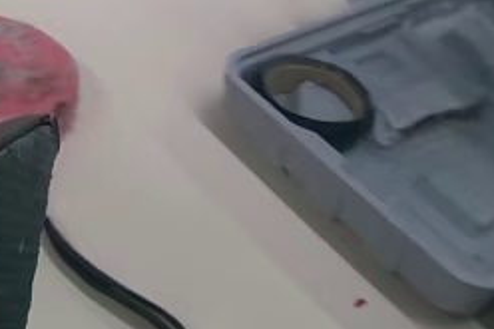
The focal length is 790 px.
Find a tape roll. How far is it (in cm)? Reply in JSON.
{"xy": [323, 124], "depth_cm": 26.4}
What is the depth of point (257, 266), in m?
0.229
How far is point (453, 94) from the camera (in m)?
0.307
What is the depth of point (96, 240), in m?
0.222
